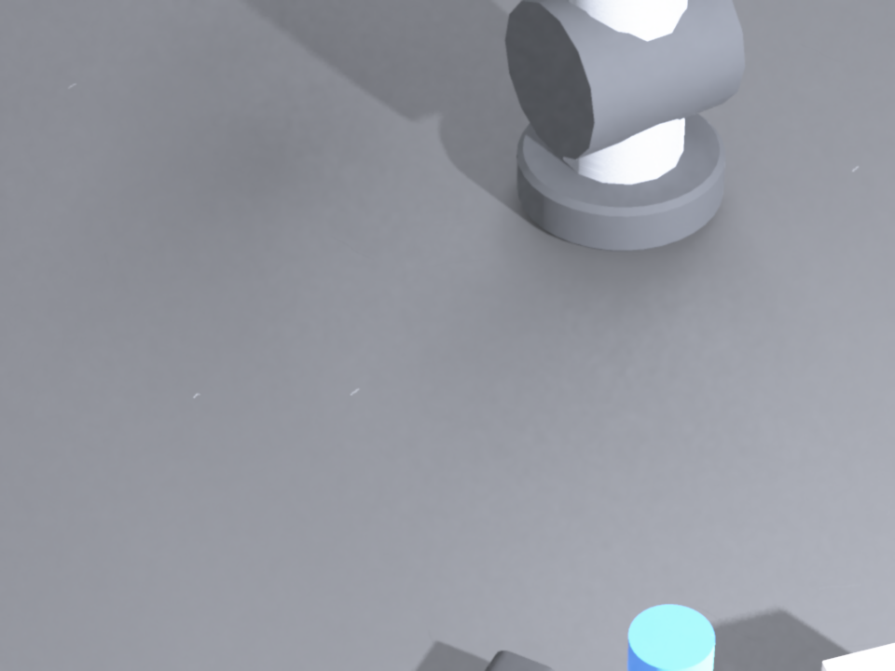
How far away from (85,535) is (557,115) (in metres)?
0.390

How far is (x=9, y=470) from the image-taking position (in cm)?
129.9

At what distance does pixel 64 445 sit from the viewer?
131.4 cm

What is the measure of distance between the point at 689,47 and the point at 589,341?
0.188 m

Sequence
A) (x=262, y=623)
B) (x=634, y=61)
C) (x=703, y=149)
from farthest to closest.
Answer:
(x=703, y=149) → (x=634, y=61) → (x=262, y=623)

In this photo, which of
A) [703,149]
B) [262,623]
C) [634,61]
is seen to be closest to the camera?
[262,623]

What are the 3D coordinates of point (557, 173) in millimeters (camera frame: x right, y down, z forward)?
(69, -102, 1439)

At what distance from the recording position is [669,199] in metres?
1.416

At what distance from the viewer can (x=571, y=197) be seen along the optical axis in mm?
1421

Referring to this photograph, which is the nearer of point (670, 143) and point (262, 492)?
point (262, 492)

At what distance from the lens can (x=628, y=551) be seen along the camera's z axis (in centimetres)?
123.9

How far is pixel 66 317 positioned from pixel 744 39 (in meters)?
0.531

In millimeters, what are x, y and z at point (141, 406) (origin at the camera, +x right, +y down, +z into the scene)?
(-180, 42, 1337)

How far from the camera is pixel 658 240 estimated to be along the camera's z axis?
1.428 meters

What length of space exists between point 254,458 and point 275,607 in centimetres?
11.6

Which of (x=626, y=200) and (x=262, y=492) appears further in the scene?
(x=626, y=200)

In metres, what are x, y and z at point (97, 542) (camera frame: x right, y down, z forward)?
(-0.193, 0.114, 1.254)

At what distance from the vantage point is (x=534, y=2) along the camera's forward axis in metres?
1.370

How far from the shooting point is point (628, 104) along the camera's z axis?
53.75 inches

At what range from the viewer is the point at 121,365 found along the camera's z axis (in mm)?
1365

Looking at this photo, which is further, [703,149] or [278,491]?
[703,149]

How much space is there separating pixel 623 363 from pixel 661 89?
6.62 inches

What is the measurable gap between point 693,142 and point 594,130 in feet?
0.393
